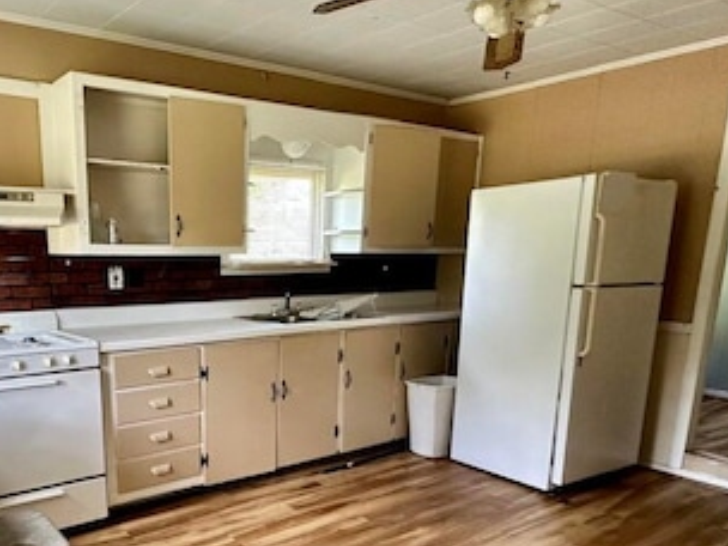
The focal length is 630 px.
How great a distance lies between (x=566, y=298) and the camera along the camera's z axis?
363cm

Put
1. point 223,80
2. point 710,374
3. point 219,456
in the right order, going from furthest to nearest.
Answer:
point 710,374 > point 223,80 > point 219,456

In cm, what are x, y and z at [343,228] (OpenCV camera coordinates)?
(-18, -26, 438)

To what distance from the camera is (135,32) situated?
340 centimetres

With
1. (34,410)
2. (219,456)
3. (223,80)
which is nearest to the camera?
(34,410)

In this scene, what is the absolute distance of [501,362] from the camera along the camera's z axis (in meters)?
3.88

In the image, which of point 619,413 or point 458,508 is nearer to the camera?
point 458,508

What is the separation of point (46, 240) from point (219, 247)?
930 millimetres

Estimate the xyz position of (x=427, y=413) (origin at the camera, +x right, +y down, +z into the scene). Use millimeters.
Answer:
(376, 919, 4155)

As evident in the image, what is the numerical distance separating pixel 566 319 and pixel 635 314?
20.1 inches

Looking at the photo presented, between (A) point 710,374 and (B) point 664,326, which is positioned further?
(A) point 710,374

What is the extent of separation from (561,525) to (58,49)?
346 cm

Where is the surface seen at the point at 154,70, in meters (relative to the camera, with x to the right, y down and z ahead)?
(-1.18, -1.09, 3.56)

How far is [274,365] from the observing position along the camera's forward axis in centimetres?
352

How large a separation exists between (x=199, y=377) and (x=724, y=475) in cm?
306

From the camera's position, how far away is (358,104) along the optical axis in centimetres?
464

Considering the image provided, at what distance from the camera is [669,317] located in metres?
4.25

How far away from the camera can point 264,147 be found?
13.6 ft

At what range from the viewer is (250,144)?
394 cm

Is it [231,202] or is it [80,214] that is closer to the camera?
[80,214]

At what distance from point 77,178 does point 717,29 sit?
131 inches

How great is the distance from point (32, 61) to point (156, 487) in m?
2.22

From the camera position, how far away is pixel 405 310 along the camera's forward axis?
502 centimetres
